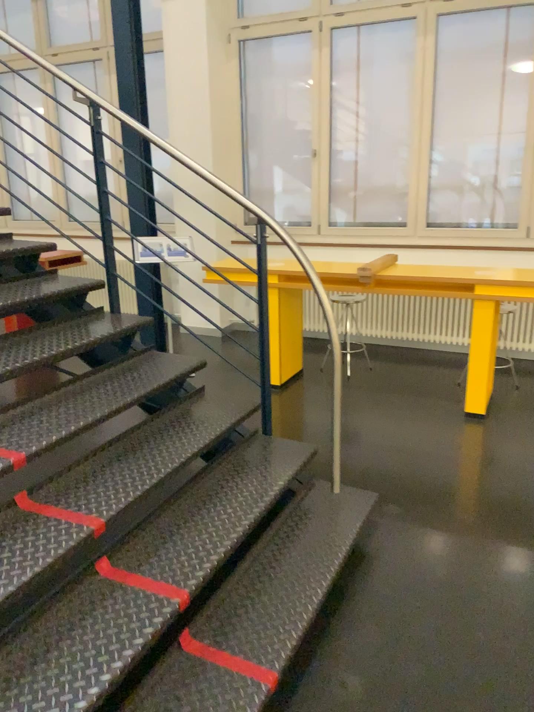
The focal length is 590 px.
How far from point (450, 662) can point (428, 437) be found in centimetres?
173

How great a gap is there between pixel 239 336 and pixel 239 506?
902 millimetres

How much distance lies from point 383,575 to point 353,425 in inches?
56.8

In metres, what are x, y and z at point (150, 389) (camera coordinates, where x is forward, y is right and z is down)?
(2.54, -0.50, 0.18)

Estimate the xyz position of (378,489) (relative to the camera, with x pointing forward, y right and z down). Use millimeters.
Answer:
(2934, 557, 700)

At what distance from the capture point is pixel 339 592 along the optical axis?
221 centimetres

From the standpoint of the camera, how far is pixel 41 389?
92.7 inches

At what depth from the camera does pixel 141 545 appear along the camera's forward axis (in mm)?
1979

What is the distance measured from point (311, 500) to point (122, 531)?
0.84 m

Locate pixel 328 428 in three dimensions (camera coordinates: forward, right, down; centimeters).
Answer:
(359, 38, 49)

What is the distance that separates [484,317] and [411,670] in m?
2.24

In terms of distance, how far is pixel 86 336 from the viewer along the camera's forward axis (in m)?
2.63

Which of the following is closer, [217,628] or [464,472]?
[217,628]

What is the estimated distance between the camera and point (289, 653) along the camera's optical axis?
6.15ft

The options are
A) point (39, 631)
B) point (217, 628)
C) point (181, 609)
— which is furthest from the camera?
point (217, 628)

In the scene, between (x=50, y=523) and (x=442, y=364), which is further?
(x=442, y=364)

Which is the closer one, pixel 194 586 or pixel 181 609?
pixel 181 609

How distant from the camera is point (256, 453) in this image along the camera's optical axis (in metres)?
2.64

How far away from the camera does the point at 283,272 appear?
4.23 meters

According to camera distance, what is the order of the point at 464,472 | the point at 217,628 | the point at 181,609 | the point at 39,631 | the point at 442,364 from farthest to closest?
the point at 442,364 > the point at 464,472 > the point at 217,628 > the point at 181,609 > the point at 39,631

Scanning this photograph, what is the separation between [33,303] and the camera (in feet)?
9.61

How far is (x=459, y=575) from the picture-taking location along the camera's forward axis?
7.56 ft

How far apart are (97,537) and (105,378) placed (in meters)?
0.70
